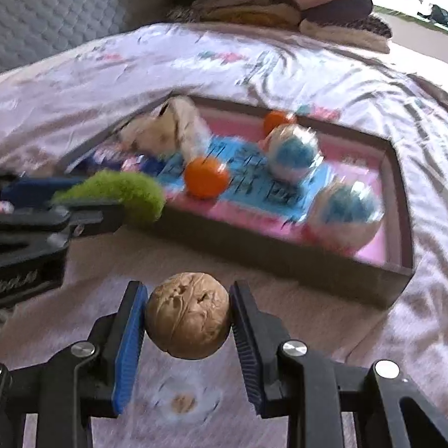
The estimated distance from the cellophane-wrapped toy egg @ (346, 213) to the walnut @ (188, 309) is 12.2 centimeters.
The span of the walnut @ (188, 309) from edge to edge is 2.9 centimeters.
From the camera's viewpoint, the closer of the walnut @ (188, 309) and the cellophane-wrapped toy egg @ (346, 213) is the walnut.
